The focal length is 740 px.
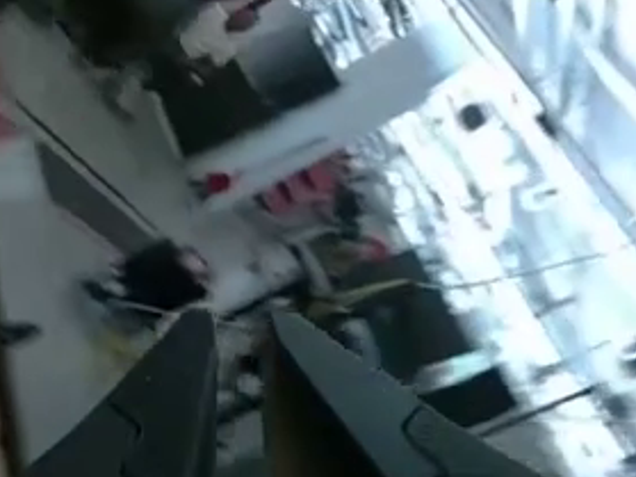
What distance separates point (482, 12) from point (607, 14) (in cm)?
94.2

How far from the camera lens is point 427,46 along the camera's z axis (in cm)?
545.0

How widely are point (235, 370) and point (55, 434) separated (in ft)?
4.756

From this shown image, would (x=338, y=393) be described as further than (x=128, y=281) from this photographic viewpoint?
No

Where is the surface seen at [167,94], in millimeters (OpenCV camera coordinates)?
(-1105, -1053, 5310)

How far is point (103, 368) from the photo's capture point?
124.11 inches

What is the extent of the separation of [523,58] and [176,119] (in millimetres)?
2346

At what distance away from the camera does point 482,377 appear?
3.485m

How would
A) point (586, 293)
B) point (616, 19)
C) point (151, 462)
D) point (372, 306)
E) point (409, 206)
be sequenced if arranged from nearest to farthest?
1. point (151, 462)
2. point (372, 306)
3. point (616, 19)
4. point (586, 293)
5. point (409, 206)

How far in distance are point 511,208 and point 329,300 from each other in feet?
6.672

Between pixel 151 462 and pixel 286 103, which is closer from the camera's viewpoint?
pixel 151 462

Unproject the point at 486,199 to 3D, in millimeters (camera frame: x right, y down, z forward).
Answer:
(1065, -257, 5140)

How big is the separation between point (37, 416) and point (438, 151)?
12.058 ft

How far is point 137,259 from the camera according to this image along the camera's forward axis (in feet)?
11.925

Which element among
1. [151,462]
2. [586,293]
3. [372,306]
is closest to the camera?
[151,462]

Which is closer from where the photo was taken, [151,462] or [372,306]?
[151,462]

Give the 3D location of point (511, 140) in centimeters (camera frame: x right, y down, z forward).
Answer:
(120.8, -63.5, 507.0)

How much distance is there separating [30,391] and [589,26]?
3.423 metres

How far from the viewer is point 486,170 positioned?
5.177m

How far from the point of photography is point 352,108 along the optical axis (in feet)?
17.987

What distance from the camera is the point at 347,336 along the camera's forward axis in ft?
11.279

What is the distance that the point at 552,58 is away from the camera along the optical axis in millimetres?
4636

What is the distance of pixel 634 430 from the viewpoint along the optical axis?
4562 mm
